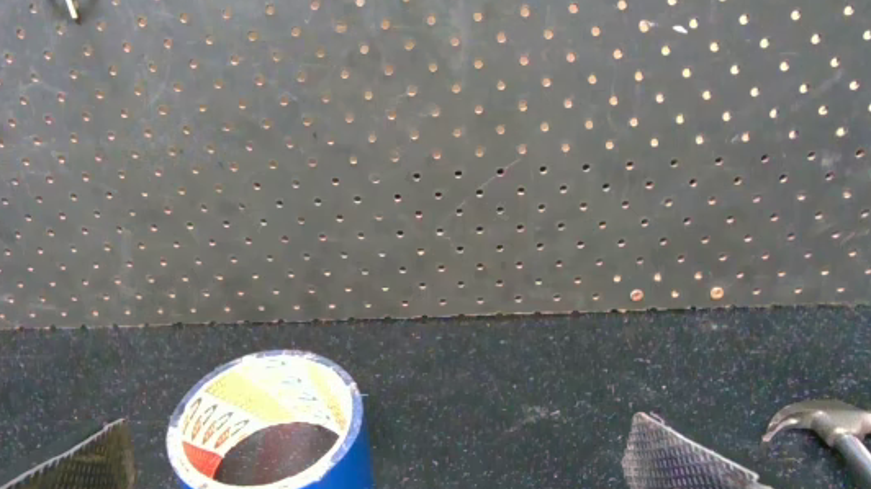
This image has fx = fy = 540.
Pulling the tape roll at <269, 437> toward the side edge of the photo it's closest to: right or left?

left

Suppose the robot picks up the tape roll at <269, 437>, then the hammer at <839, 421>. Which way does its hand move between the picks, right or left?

right

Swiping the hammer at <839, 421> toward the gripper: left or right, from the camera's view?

left

